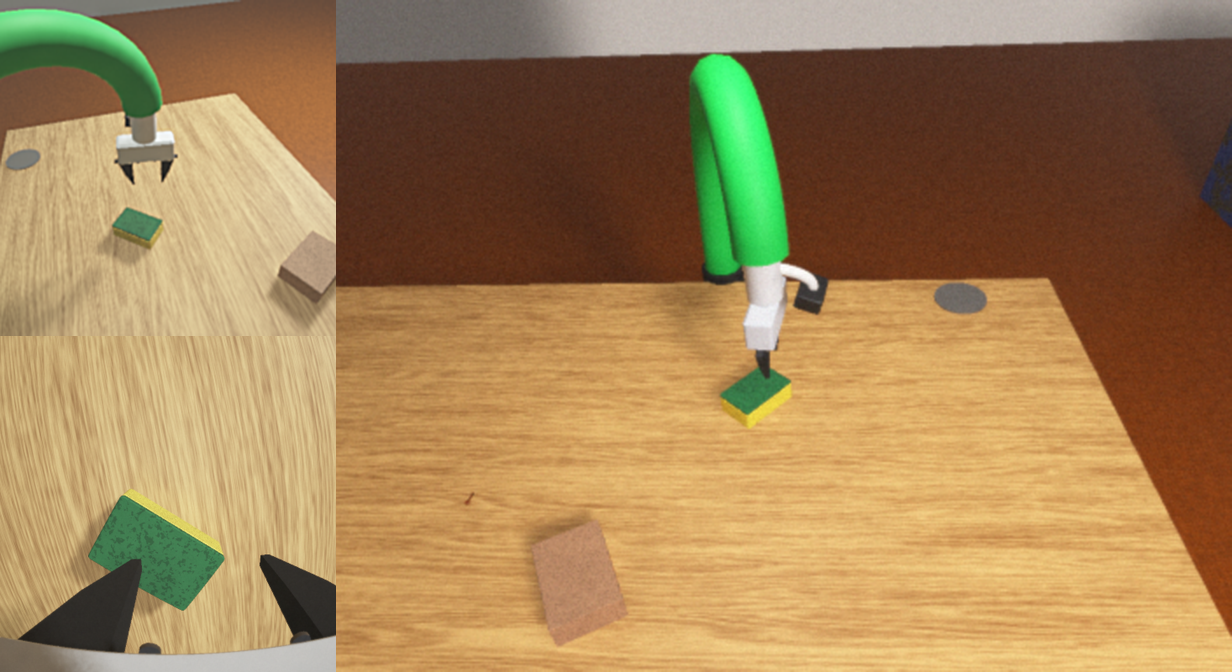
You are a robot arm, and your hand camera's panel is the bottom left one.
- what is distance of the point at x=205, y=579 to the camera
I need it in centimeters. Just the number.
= 21.6
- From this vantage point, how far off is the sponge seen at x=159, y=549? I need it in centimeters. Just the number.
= 21.2
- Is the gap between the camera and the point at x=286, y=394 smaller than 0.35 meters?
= yes
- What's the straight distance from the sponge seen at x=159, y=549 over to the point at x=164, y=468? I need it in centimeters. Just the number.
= 7.1
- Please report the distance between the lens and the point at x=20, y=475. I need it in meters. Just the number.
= 0.243
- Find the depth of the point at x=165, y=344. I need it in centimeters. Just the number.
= 20.8
